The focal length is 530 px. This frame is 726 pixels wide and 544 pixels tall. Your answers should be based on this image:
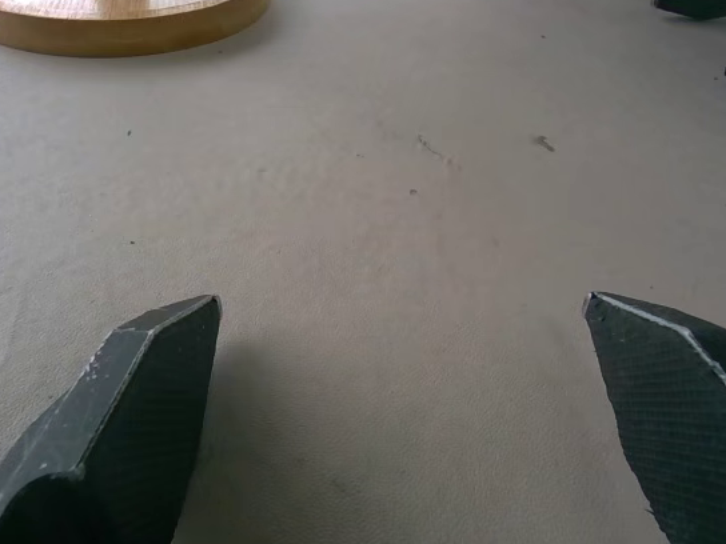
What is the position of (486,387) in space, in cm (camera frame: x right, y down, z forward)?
(2.4, 2.3, 10.5)

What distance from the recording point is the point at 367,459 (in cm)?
9.2

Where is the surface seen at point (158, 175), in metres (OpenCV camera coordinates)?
(-0.055, -0.026, 0.140)

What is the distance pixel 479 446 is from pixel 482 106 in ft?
0.417

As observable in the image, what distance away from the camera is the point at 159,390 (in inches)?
2.81

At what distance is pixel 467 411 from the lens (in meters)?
0.100

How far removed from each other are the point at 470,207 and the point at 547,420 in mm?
64

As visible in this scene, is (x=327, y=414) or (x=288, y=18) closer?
(x=327, y=414)

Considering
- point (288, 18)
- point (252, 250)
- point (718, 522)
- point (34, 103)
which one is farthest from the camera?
point (288, 18)

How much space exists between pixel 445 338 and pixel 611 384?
0.113 feet

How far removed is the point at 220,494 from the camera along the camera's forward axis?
86 millimetres

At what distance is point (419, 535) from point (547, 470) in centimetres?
2.7

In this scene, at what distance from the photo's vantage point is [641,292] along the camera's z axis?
128 millimetres

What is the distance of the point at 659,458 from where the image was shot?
0.254 feet

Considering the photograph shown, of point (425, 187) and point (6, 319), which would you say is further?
point (425, 187)

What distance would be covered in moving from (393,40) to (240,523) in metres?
0.190

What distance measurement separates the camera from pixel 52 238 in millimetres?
120

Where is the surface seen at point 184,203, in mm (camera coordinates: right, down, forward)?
(-45, -17, 134)

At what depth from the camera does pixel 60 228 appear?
12.3 centimetres

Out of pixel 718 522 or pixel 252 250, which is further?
pixel 252 250

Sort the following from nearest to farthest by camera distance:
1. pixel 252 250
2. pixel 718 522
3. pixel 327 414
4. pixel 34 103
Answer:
pixel 718 522
pixel 327 414
pixel 252 250
pixel 34 103

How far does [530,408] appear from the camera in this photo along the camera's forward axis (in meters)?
0.102
